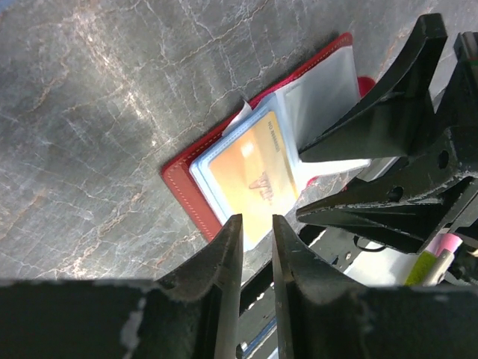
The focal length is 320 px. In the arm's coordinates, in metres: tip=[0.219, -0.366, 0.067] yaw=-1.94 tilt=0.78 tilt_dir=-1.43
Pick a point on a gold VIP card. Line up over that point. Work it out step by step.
Gold VIP card: at (250, 168)
Going straight down, the gripper lands at: (198, 179)
Error right in the picture ≈ 0.037 m
Error up in the picture ≈ -0.006 m, ignoring height (the point only appears above the landing spot because of the viewpoint)
Picture right, in the arm's axes = (cos(yaw), sin(yaw)) = (cos(-1.94), sin(-1.94)) = (-0.361, -0.933)
Picture up, in the arm's axes = (-sin(yaw), cos(yaw)) = (0.933, -0.361)
Move = error right · picture right + error up · picture up = 0.037 · (-0.361, -0.933) + (-0.006) · (0.933, -0.361) = (-0.019, -0.032) m
New position = tip + move = (0.219, -0.366) + (-0.019, -0.032) = (0.200, -0.398) m
Length of the move = √((-0.019)² + (-0.032)²) = 0.037 m
Already lined up (within 0.02 m)? 0.037 ≥ 0.02, so no
